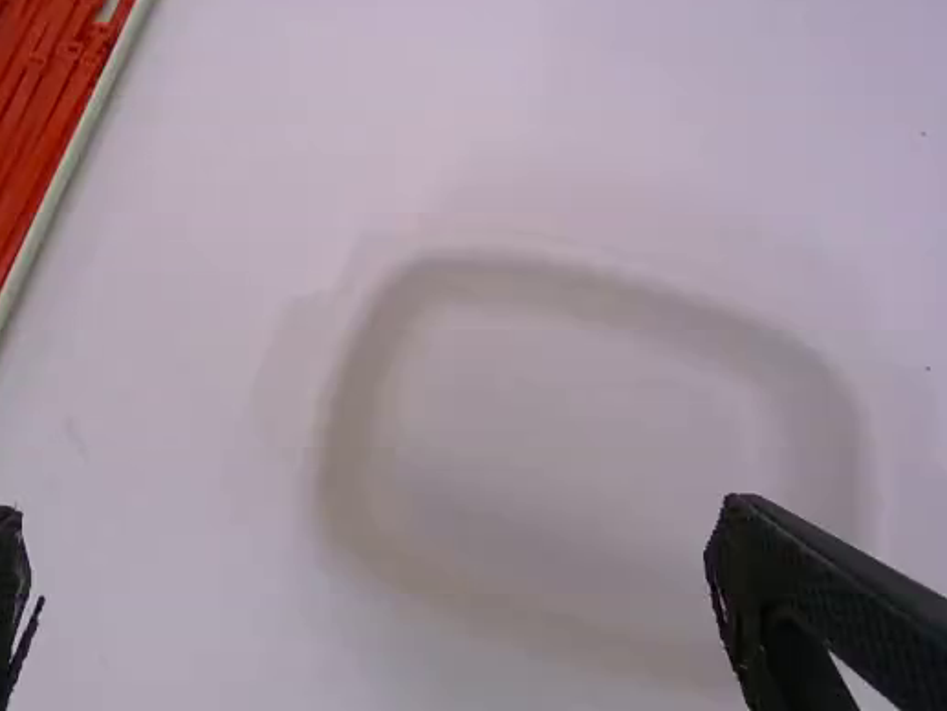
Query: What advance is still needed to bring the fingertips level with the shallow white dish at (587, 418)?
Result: Close to 6 in.
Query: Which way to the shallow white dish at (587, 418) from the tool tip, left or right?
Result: Right, no doubt.
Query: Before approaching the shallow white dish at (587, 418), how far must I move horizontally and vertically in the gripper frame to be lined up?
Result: Go 3 in to the right and 4 in down.
